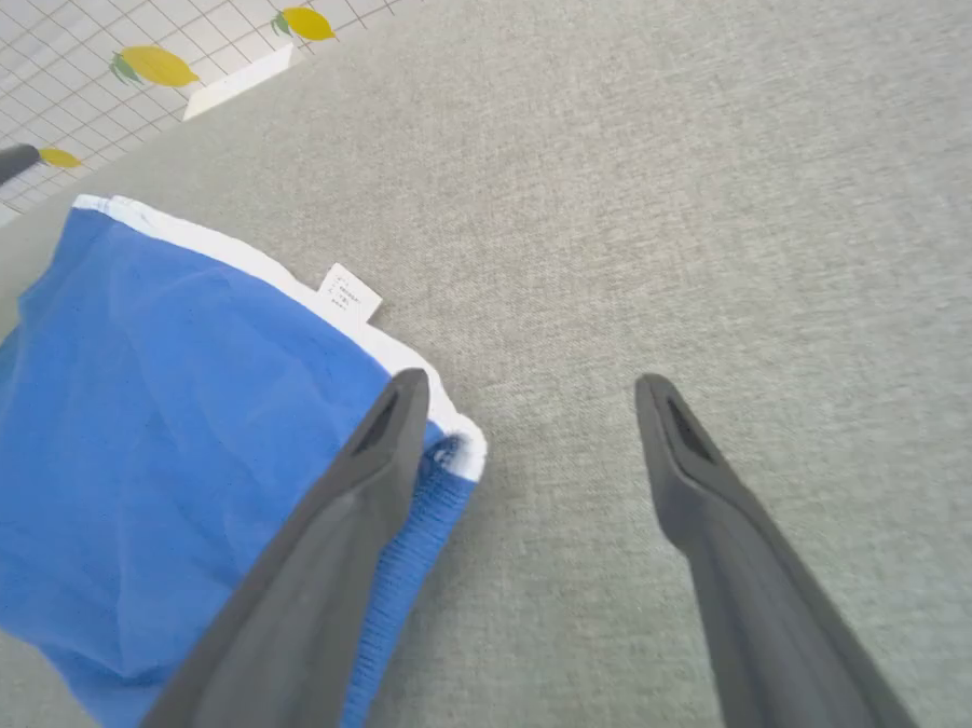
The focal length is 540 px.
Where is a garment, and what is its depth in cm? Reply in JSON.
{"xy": [140, 433], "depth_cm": 20.4}
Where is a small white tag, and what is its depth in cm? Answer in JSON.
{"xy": [346, 292], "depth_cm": 20.6}
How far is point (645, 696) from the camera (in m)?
0.13
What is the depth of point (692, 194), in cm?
17.5
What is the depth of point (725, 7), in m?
0.21
